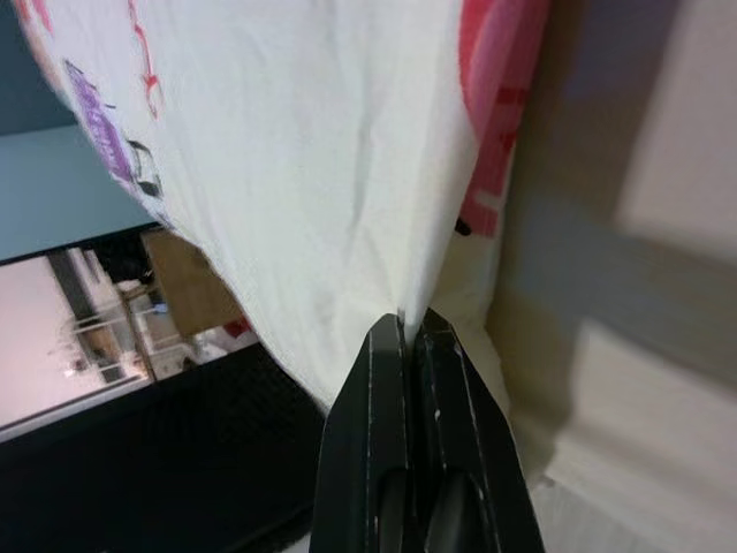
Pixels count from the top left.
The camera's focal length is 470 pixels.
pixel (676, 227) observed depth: 8 centimeters
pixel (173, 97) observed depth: 21 centimeters
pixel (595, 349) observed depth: 10 centimeters
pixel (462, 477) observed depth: 7 centimeters
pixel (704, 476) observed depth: 10 centimeters
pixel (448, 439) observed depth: 7 centimeters
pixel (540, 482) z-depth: 13 centimeters
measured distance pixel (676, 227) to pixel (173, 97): 20 centimeters
